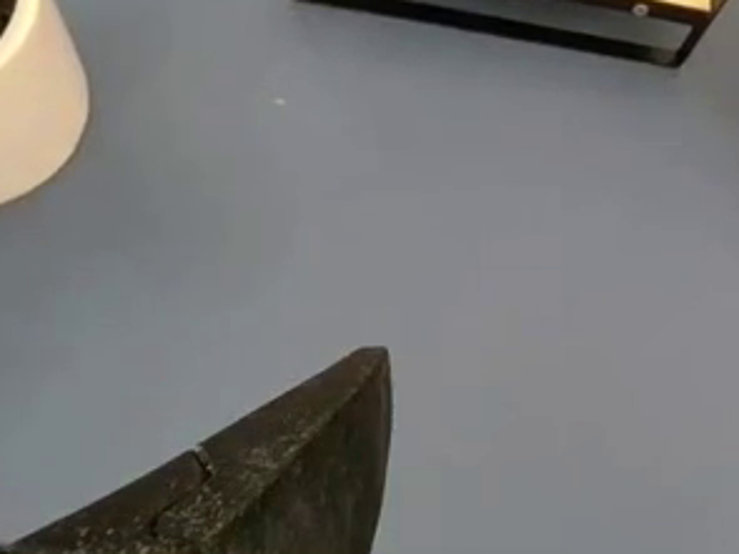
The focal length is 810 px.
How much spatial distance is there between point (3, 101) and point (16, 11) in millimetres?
30

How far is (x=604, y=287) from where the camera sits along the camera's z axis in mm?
348

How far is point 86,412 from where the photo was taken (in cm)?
31.4

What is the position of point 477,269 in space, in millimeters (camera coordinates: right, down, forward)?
(47, -3, 345)

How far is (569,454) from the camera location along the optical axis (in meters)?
0.321

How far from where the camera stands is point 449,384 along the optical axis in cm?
32.7

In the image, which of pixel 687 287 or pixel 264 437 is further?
pixel 687 287

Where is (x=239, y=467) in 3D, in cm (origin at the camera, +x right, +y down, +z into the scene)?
(-1.1, 1.6, 7.5)

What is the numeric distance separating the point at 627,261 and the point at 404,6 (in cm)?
15.8

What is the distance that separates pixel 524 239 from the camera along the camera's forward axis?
1.153 feet

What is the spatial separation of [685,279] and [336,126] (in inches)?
6.72

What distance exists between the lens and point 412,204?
0.353m

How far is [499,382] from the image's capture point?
0.329 m

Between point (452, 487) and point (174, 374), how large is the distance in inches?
4.40

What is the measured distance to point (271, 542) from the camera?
0.235 ft

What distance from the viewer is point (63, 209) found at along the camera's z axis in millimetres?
339

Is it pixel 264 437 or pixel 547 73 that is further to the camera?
pixel 547 73

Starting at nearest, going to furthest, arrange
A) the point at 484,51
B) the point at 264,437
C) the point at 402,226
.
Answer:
the point at 264,437
the point at 402,226
the point at 484,51

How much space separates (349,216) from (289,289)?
40 millimetres

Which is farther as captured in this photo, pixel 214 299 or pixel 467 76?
pixel 467 76

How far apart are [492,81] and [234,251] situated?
143mm

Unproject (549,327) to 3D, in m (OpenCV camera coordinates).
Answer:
(0.077, 0.021, 0.339)

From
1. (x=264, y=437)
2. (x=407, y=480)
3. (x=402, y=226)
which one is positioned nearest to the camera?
(x=264, y=437)
